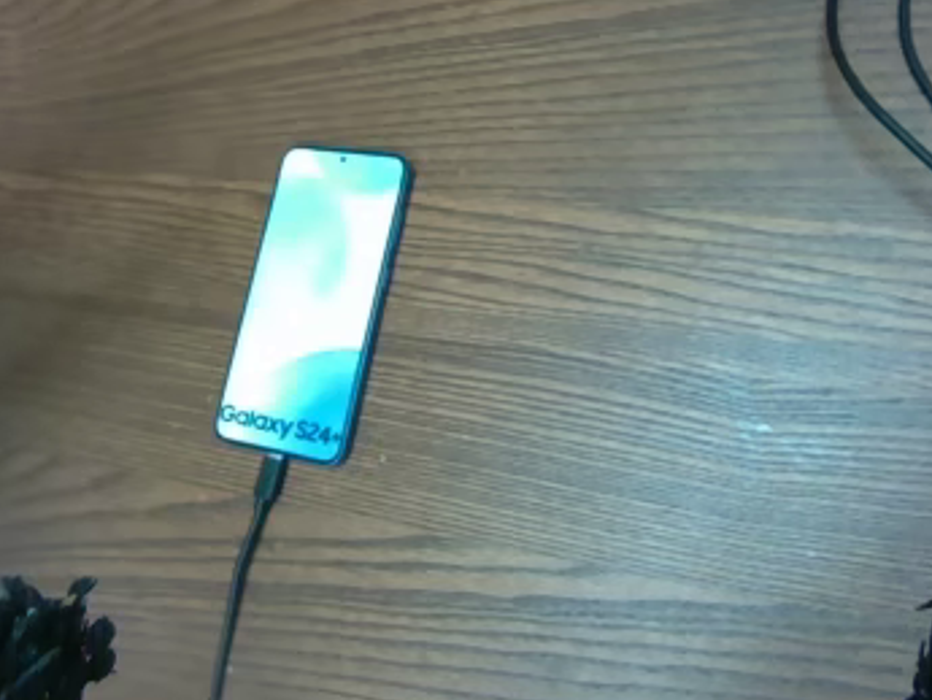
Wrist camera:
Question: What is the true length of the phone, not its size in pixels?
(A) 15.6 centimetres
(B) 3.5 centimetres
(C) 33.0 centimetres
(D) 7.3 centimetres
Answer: A

